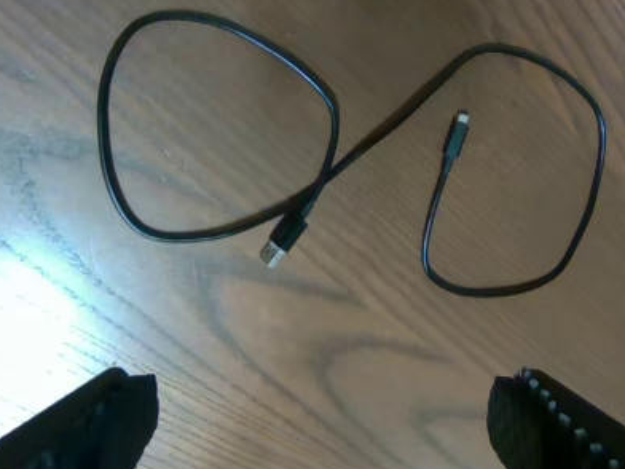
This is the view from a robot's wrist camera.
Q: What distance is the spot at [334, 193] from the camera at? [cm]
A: 31.1
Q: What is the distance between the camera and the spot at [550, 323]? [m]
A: 0.386
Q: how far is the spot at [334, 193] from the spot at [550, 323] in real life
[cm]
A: 20.4
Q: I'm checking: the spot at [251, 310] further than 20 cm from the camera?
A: Yes
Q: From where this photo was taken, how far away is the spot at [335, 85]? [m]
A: 0.295
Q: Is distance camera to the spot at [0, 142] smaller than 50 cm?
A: Yes
